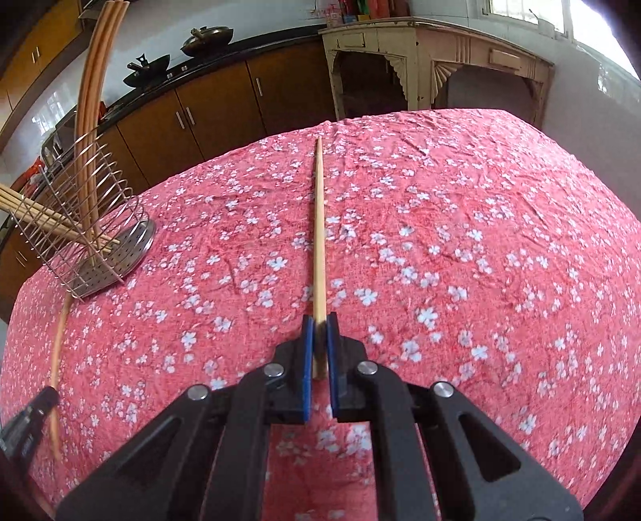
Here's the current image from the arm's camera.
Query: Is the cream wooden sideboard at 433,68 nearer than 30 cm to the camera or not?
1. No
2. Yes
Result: 1. No
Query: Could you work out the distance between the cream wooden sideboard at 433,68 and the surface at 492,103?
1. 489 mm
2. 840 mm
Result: 2. 840 mm
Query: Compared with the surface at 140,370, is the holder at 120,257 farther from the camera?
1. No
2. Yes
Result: 2. Yes
